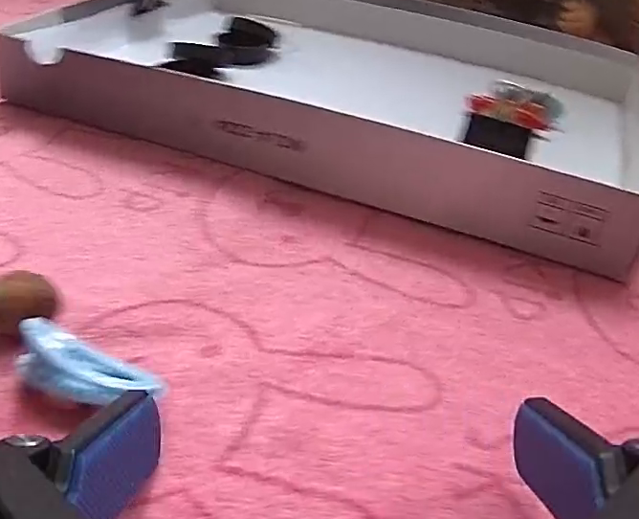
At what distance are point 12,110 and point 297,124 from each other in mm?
149

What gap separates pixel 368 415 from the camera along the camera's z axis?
0.183 meters

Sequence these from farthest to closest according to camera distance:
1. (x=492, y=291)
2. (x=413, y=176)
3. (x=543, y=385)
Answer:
(x=413, y=176) → (x=492, y=291) → (x=543, y=385)

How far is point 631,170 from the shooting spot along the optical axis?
12.07 inches

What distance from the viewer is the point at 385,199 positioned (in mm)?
266

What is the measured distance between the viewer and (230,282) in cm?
22.4

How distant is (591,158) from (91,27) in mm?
279

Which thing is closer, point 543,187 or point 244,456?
point 244,456

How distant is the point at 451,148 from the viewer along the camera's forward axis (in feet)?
0.807

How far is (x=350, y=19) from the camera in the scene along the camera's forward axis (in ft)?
1.521

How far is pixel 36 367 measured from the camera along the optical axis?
0.545ft

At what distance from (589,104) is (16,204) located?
32.6 centimetres

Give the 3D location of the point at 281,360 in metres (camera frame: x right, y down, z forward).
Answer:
(-0.011, 0.028, 0.197)

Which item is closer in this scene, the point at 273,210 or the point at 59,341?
the point at 59,341

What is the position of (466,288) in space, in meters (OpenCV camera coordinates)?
(0.049, 0.010, 0.234)

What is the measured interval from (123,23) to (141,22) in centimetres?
1.8

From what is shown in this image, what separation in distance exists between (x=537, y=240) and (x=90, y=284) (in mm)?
155

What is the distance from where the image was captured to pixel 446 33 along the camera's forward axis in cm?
44.4

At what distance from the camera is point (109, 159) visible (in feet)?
0.922

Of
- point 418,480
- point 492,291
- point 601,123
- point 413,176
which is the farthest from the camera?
point 601,123

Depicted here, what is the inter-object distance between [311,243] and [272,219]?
0.064ft

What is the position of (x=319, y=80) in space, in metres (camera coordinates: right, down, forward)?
(0.000, -0.097, 0.382)

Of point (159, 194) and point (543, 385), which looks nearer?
point (543, 385)
